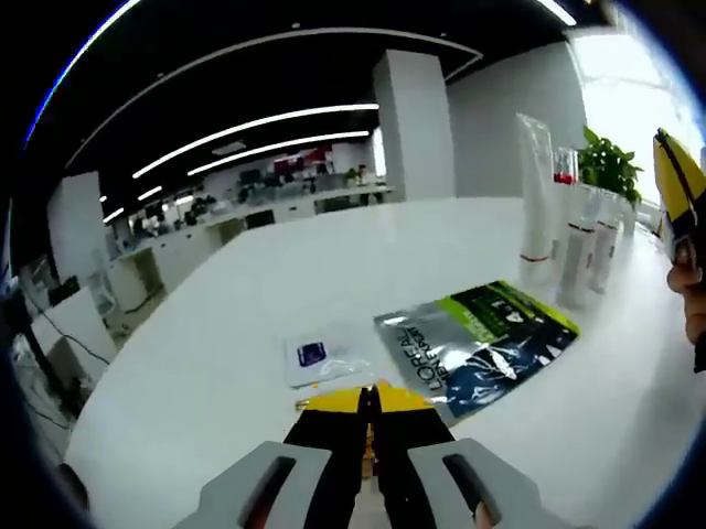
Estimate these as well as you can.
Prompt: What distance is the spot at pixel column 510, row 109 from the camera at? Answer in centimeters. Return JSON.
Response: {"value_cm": 190.5}

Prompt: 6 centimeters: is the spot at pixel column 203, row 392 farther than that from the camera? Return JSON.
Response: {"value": true}

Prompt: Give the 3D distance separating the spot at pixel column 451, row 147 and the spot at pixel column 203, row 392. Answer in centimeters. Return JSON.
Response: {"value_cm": 310.7}

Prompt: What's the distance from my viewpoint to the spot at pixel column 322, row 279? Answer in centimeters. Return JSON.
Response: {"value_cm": 31.0}

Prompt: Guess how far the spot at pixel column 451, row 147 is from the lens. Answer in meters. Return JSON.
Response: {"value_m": 2.422}

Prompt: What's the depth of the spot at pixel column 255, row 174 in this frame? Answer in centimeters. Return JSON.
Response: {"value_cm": 436.6}

